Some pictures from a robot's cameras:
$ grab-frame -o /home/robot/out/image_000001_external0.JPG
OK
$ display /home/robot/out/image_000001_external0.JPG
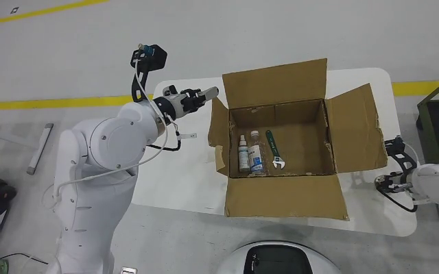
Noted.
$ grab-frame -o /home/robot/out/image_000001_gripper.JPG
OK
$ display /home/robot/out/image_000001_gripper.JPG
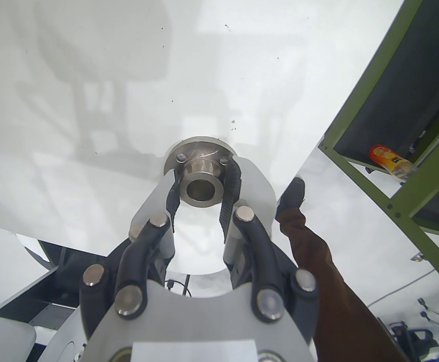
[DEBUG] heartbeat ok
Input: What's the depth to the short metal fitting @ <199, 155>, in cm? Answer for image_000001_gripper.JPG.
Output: Seen from the camera, the short metal fitting @ <199, 155> lies at a depth of 12.0 centimetres.
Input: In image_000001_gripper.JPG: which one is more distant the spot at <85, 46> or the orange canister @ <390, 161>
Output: Measured from the camera, the farther of the spot at <85, 46> and the orange canister @ <390, 161> is the orange canister @ <390, 161>.
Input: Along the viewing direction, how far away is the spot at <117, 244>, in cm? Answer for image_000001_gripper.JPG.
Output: The depth at the spot at <117, 244> is 19.3 centimetres.
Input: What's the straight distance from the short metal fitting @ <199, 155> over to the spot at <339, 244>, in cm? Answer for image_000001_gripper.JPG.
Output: The segment joining the short metal fitting @ <199, 155> and the spot at <339, 244> has a length of 134.6 centimetres.
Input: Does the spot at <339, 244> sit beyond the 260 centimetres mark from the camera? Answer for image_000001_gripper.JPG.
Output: No.
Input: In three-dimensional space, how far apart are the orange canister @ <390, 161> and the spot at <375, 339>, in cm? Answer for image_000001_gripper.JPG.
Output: The real-world distance between the orange canister @ <390, 161> and the spot at <375, 339> is approximately 51.2 centimetres.
